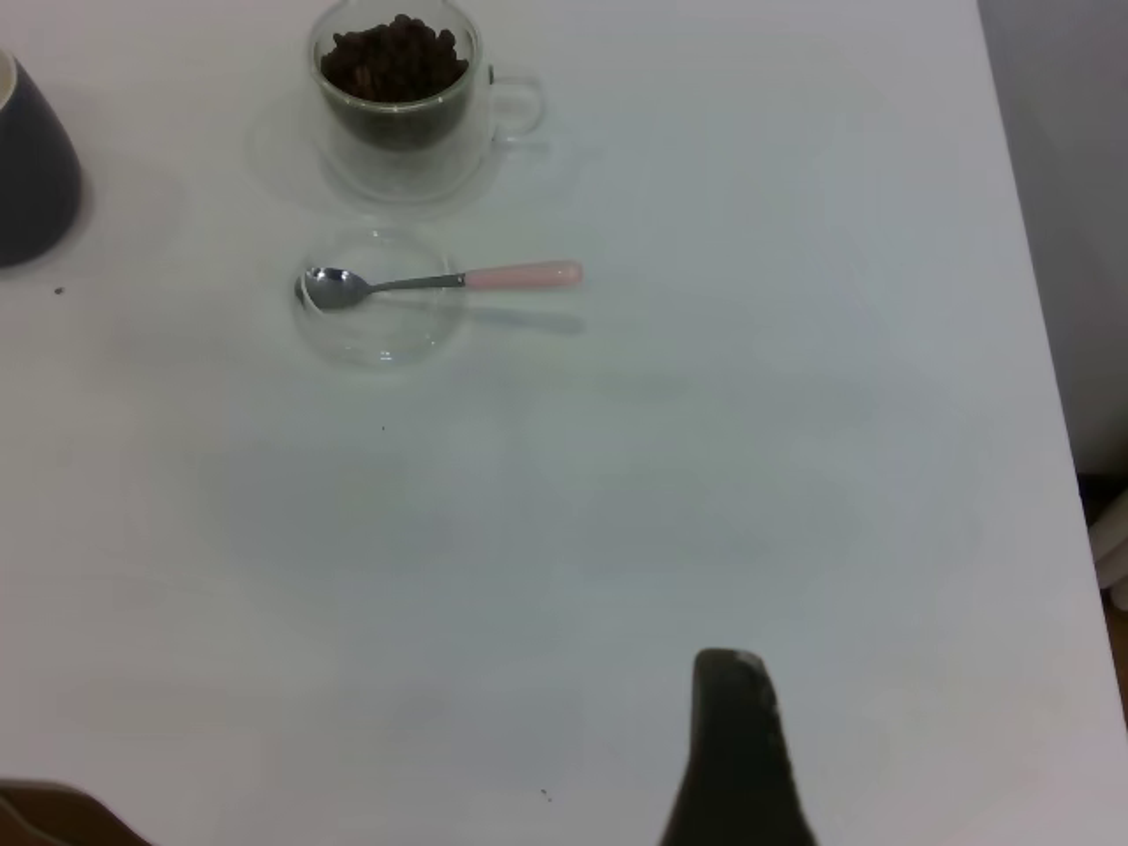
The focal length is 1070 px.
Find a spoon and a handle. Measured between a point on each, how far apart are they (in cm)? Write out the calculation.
Spoon: at (335, 289), depth ≈ 54.7 cm
Handle: at (550, 274), depth ≈ 55.1 cm
Difference across the image ≈ 11.0 cm
Depth difference = 55.1 − 54.7 = 0.4 cm
Distance = √(difference across the image² + depth difference²) = √(11.0² + 0.4²) = 11.0 cm
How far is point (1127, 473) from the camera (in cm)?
131.8
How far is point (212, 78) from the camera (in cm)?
61.2
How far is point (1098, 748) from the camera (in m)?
0.454
